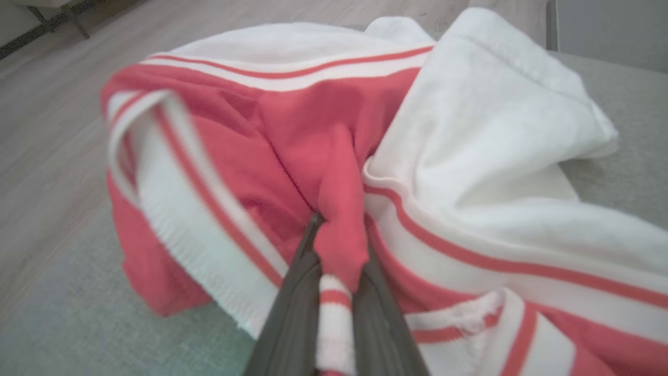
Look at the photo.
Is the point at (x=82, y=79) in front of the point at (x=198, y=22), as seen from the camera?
yes

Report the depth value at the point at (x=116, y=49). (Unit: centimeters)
~89.2 centimetres

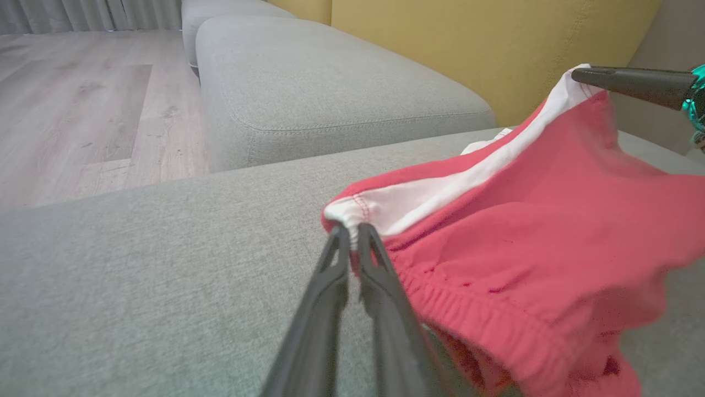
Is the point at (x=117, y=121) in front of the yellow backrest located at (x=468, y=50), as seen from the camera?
no

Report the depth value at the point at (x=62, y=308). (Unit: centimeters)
~11.9 centimetres

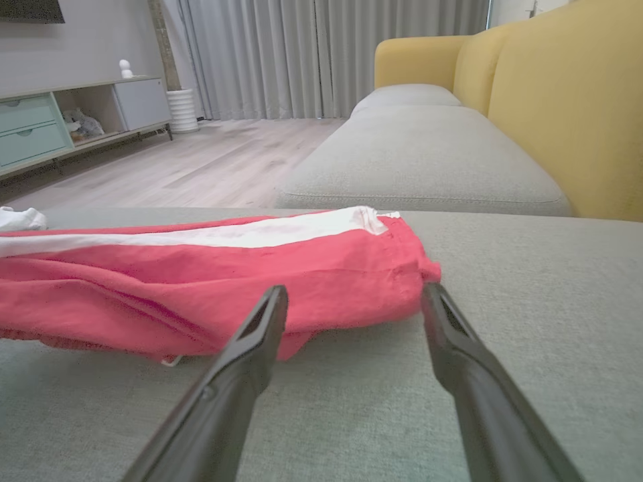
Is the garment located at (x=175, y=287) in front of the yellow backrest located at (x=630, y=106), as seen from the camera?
yes

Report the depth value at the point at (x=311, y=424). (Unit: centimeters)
~17.9 centimetres

